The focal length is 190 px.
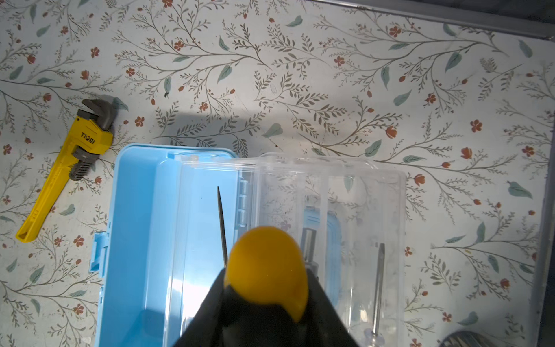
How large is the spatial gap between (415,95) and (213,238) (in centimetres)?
36.1

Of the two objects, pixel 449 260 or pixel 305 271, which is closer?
pixel 305 271

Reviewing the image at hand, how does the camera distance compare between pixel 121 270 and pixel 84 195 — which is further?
pixel 84 195

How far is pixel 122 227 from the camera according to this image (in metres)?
0.246

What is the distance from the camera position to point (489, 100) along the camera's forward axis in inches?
11.01

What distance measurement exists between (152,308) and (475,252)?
1.527ft

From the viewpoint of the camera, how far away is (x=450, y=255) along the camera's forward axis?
268mm

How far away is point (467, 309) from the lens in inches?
10.31

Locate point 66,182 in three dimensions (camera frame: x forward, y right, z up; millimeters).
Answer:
(314, -325, -20)

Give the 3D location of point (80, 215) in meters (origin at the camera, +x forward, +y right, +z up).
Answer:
(0.312, -0.300, -0.070)

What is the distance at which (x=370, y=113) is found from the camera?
29.0 cm

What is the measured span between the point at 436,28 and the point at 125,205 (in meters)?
0.499

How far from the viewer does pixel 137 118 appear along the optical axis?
1.039 feet

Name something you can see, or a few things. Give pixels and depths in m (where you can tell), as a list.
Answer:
- clear lid (345, 186)
- yellow-handled screwdriver (264, 255)
- blue case (141, 210): 0.276 m

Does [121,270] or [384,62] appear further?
[384,62]

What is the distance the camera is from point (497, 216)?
0.268 meters

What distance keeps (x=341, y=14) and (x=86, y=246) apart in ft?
1.729

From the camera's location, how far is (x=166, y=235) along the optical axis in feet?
0.974
